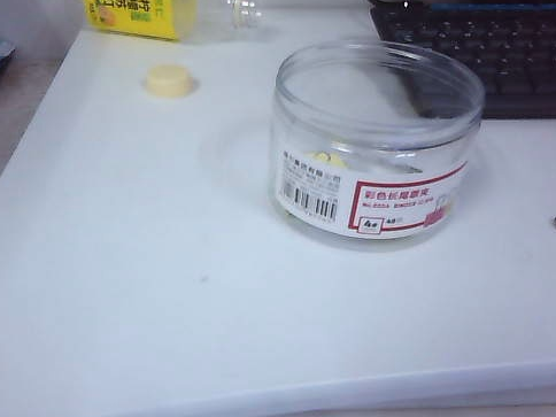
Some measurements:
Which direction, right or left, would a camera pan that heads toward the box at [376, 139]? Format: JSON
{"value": "right"}
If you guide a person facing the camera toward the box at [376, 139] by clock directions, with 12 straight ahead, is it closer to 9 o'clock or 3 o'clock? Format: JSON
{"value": "9 o'clock"}
